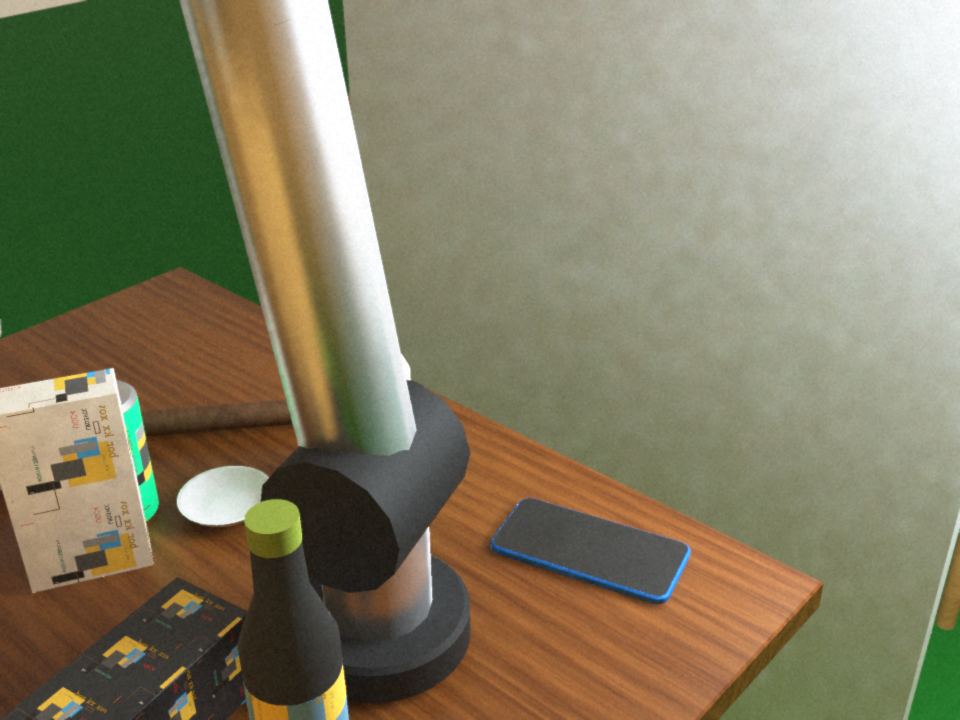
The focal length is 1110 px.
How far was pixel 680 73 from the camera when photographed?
1162 mm

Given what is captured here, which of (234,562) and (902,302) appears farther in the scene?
(902,302)

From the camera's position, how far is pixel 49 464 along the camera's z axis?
84.1 cm

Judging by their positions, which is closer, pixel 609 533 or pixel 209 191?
pixel 609 533

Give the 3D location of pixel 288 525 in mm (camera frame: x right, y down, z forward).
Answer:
(-104, 90, 602)

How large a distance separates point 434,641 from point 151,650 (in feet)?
0.639

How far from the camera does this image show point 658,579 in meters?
0.886

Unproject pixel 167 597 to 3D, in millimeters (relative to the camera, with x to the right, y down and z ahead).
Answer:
(-221, 168, 783)

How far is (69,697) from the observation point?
70.6 cm

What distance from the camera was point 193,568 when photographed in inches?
36.07

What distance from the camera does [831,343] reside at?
1.167 m

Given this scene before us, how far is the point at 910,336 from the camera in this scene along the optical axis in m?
1.102

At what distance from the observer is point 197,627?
75.7 cm

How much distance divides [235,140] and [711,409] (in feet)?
2.706

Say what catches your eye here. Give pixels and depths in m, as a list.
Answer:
- bowl (221,495): 0.993 m
- bottle (287,627): 0.626 m

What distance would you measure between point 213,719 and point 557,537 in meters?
0.316

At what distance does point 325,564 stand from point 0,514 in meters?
0.398

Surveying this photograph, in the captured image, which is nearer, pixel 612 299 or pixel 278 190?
pixel 278 190
